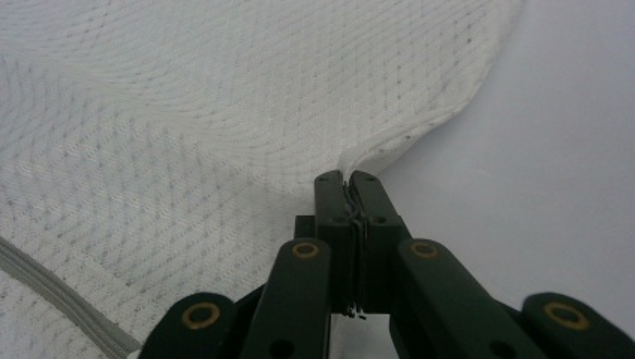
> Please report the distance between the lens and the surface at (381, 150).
4.8 inches.
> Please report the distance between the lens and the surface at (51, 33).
6.4 inches.
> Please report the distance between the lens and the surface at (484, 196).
5.4 inches.
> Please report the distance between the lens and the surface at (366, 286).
3.0 inches.
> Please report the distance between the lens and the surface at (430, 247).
2.8 inches.
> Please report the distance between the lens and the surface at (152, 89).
6.1 inches.
